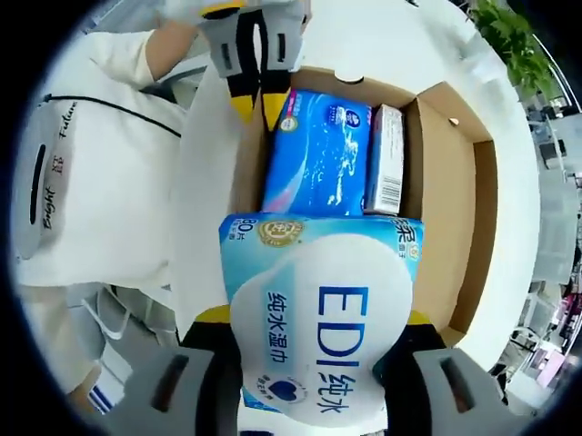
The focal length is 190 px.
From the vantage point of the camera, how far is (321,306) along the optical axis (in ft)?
0.21

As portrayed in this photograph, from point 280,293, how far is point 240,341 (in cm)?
3.1

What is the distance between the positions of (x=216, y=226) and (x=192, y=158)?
0.10 metres

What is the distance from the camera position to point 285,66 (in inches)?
4.62

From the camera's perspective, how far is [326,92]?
167 millimetres

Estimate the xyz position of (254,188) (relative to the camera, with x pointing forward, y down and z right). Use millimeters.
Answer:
(174, -31, -49)

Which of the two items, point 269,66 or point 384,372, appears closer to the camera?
point 384,372

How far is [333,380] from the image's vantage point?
0.06 metres

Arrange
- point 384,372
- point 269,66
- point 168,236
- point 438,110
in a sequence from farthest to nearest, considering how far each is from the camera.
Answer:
point 168,236 > point 438,110 > point 269,66 > point 384,372

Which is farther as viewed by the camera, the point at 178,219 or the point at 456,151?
the point at 178,219

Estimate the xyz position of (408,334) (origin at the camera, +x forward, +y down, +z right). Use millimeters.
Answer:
(64, 49, 45)

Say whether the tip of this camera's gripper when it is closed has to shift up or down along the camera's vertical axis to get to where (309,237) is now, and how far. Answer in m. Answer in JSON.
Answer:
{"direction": "up", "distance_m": 0.049}

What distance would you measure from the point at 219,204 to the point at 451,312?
0.37 m

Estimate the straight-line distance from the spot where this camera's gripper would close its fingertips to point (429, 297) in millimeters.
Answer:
135

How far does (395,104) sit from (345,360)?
230 millimetres

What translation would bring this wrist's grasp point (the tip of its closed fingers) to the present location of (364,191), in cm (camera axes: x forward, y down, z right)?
(5.6, -8.6, 4.6)

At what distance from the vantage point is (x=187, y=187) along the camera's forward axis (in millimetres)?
216

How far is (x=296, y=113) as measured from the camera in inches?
6.58

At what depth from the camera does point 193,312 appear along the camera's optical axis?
223 millimetres

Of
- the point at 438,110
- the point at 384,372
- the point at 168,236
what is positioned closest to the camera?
the point at 384,372

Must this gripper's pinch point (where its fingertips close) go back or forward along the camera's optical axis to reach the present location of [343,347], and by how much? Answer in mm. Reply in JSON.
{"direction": "back", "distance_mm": 66}

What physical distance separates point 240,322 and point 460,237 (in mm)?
252

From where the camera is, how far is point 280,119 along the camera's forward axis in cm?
16.8

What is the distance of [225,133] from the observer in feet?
0.72

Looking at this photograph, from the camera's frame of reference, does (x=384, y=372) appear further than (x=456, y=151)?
No

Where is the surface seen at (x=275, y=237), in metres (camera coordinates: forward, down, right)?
(0.079, 0.006, -0.013)

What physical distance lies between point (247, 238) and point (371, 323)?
0.201 ft
